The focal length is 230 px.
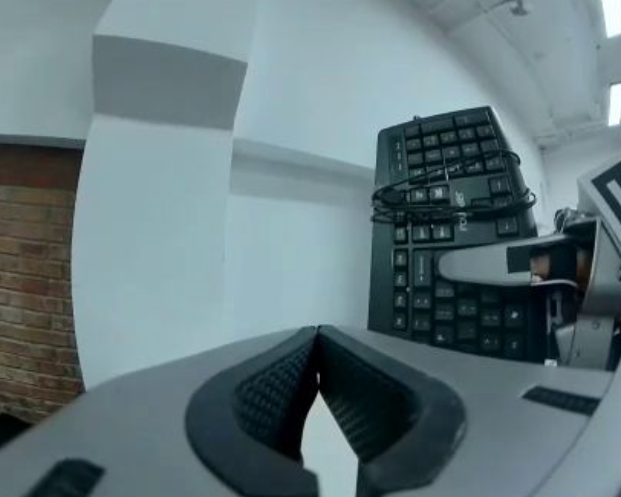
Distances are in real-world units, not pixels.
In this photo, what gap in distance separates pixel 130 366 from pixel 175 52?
0.812m

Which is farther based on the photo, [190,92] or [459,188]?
[190,92]

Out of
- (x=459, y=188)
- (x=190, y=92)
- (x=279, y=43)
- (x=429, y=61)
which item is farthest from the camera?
(x=429, y=61)

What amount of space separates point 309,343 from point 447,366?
0.057 meters

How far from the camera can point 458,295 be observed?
18.0cm

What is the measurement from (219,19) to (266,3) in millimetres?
469

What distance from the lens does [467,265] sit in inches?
6.52

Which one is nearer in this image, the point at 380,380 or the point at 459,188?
the point at 380,380

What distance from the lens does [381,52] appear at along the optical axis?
37.50 inches

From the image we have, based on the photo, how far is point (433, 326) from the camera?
188mm

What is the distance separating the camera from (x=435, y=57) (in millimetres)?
1238

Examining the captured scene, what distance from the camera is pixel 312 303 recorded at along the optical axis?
975 millimetres

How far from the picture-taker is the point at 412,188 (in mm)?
220

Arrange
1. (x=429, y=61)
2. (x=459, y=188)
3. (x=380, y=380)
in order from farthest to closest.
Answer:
(x=429, y=61), (x=459, y=188), (x=380, y=380)

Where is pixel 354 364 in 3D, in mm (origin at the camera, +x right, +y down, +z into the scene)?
(17, 46, 87)

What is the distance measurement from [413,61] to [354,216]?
3.626 feet

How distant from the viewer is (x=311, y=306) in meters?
0.971

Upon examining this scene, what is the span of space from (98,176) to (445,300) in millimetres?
743

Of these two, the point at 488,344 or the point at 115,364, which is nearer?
the point at 488,344

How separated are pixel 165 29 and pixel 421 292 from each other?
74.0 cm

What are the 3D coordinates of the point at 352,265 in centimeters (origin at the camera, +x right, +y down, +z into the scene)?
(19.5, 8.0, 106.4)

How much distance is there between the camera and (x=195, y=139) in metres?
0.557

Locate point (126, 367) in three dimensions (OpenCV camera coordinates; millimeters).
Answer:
(-487, 335, 498)
